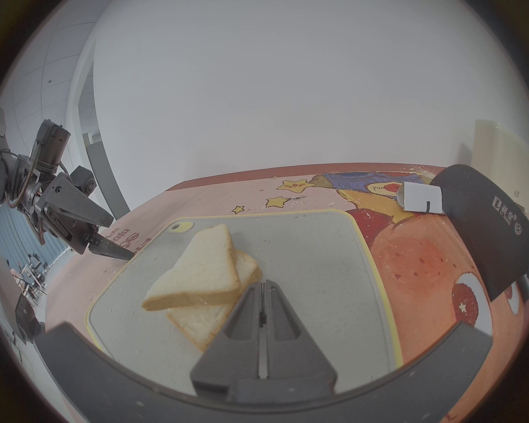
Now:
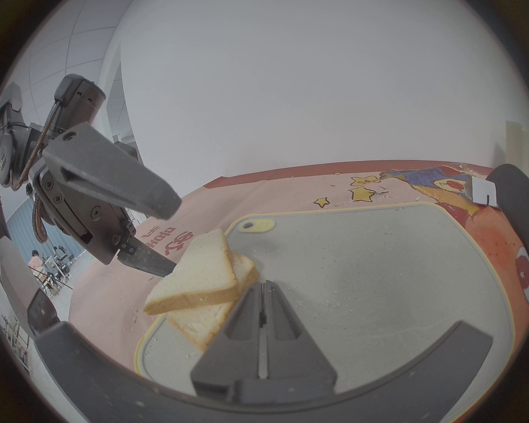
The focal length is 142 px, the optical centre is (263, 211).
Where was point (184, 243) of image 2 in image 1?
[131, 242]
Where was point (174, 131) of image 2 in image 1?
[140, 134]
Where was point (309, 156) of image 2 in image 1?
[257, 160]
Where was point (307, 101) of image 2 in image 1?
[254, 108]
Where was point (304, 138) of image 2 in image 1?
[252, 143]
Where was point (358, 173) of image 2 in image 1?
[293, 177]
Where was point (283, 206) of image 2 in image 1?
[209, 210]
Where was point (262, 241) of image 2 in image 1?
[177, 241]
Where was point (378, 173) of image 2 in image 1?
[311, 177]
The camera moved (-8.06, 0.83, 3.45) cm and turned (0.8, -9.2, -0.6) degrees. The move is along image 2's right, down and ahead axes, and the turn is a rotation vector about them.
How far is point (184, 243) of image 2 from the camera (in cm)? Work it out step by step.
Match in image 1: (131, 242)
Lens distortion: too large to triangulate
Depth ≈ 17.9 cm
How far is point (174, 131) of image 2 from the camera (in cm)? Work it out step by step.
Match in image 1: (140, 134)
Lens distortion: too large to triangulate
Depth ≈ 54.9 cm
